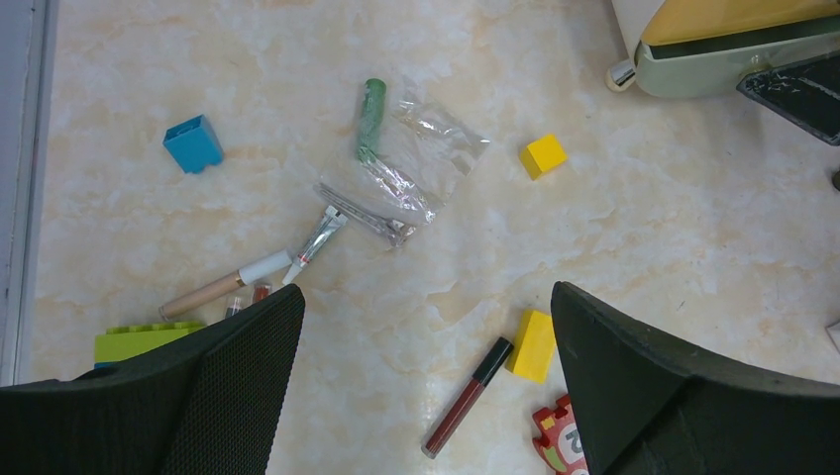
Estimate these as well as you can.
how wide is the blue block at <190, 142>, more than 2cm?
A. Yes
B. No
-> A
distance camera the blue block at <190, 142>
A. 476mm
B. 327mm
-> B
